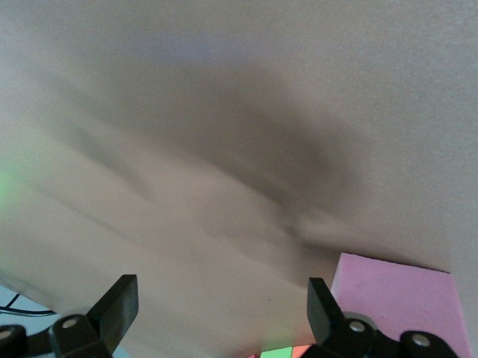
teleop check: sideways distance from claw to the pink block located at (404, 297)?
=> Right 93 millimeters.
Distance of the pink block located at (404, 297) from the lens?
=> 145 millimeters.
